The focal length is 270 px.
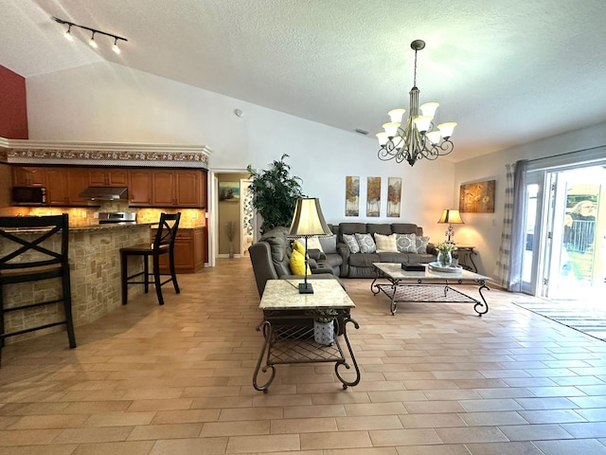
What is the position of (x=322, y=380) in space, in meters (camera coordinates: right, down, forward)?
(0.15, 1.15, 2.02)

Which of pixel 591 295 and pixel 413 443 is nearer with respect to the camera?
pixel 413 443

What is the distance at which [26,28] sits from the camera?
451cm

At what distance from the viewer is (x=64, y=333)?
2770 mm

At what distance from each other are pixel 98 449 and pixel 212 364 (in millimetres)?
870

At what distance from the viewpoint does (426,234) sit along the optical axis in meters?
6.20

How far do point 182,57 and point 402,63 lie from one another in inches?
142

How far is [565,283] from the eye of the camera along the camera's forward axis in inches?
163

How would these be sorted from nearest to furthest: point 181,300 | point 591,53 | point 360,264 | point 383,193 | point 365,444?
point 365,444, point 591,53, point 181,300, point 360,264, point 383,193

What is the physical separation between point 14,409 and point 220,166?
16.1 ft

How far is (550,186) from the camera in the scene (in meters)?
4.07

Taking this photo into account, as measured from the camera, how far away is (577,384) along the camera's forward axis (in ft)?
6.59

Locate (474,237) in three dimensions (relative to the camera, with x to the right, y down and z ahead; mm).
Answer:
(3413, 197, 5324)

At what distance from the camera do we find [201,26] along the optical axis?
346cm

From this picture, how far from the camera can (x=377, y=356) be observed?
7.74 ft

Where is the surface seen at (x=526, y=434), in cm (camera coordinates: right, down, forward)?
(129, 119, 154)

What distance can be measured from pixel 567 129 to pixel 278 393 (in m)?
4.78

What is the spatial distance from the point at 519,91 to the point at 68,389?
5.03m

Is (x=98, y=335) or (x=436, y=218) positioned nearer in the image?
(x=98, y=335)

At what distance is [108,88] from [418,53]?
6167 mm

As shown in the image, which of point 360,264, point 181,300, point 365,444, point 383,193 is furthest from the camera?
point 383,193

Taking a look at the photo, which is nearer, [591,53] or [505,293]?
[591,53]

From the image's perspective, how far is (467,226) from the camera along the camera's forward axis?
5559 mm
